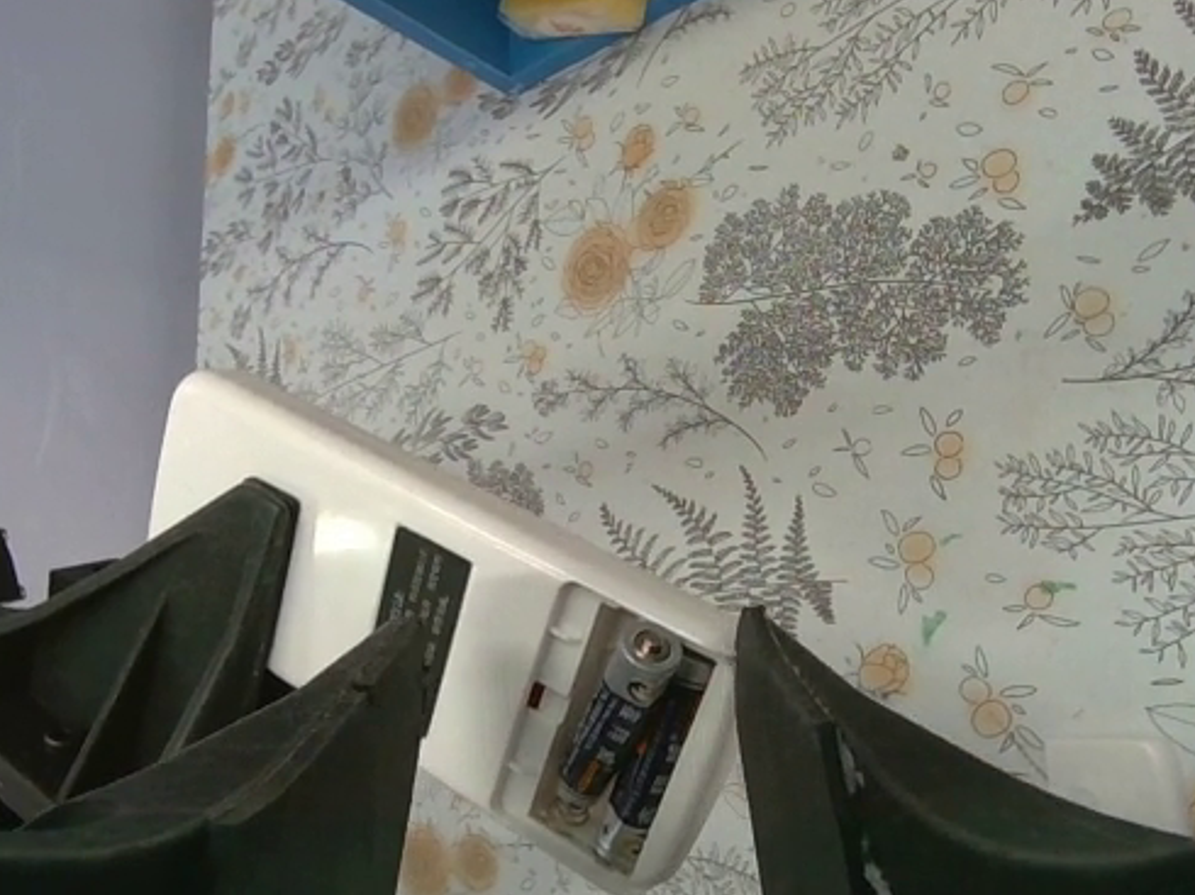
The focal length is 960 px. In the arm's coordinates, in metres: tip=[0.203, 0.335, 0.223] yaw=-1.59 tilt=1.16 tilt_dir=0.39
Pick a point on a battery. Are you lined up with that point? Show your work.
Battery: pixel (645, 657)
Going straight down, the gripper lands at: (626, 643)
Gap right in the image ~ 0.003 m
Gap up in the image ~ -0.003 m
Image right, in the arm's axes = (cos(yaw), sin(yaw)) = (cos(-1.59), sin(-1.59)) = (-0.019, -1.000)
Image up, in the arm's axes = (-sin(yaw), cos(yaw)) = (1.000, -0.019)
Move = gap right * image right + gap up * image up = 0.003 * (-0.019, -1.000) + (-0.003) * (1.000, -0.019) = (-0.003, -0.003) m
Target = tip + move = (0.203, 0.335) + (-0.003, -0.003) = (0.200, 0.332) m
Length of the move = sqrt((-0.003)**2 + (-0.003)**2) = 0.004 m
Lined up (within 0.02 m)? 0.004 < 0.02, so yes
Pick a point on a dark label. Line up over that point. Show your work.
Dark label: pixel (428, 576)
Going straight down, the gripper lands at: (626, 643)
Gap right in the image ~ -0.033 m
Gap up in the image ~ 0.011 m
Image right, in the arm's axes = (cos(yaw), sin(yaw)) = (cos(-1.59), sin(-1.59)) = (-0.019, -1.000)
Image up, in the arm's axes = (-sin(yaw), cos(yaw)) = (1.000, -0.019)
Move = gap right * image right + gap up * image up = -0.033 * (-0.019, -1.000) + 0.011 * (1.000, -0.019) = (0.012, 0.033) m
Target = tip + move = (0.203, 0.335) + (0.012, 0.033) = (0.215, 0.368) m
Length of the move = sqrt(0.012**2 + 0.033**2) = 0.035 m
Already lined up (within 0.02 m)? 0.035 >= 0.02, so no
